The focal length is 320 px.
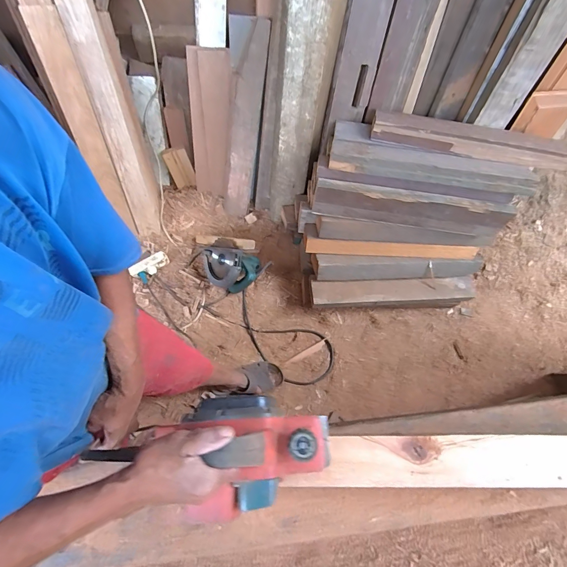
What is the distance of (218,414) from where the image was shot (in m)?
0.467

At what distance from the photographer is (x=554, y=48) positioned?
975mm

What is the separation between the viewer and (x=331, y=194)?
3.545 feet

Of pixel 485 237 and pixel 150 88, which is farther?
pixel 150 88

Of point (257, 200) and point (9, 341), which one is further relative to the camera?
point (257, 200)

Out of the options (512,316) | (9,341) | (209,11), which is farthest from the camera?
(512,316)

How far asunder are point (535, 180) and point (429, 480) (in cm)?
100.2

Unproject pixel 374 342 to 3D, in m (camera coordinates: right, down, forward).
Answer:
(0.380, 0.246, 1.337)

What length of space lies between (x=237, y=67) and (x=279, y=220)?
1.975 feet

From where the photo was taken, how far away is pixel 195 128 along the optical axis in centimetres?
138.8

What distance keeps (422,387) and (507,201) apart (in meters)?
0.740

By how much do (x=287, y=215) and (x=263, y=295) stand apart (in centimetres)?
37.9

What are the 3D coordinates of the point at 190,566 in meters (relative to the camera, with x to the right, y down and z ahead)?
(-0.228, 0.689, 0.785)

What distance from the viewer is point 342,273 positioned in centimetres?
124.3

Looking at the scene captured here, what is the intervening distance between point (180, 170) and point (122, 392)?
1.208 m

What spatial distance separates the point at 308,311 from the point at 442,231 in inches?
23.31

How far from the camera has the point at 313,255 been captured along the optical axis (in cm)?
125.3

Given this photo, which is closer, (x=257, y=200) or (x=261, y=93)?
(x=261, y=93)

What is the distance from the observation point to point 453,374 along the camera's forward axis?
4.278ft

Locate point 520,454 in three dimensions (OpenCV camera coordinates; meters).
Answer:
(0.380, 0.274, 0.516)

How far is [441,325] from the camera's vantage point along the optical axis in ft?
4.506

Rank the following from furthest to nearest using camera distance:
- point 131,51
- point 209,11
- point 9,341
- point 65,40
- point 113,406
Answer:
point 131,51
point 209,11
point 65,40
point 113,406
point 9,341

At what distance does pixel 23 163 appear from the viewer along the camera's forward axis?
230 mm
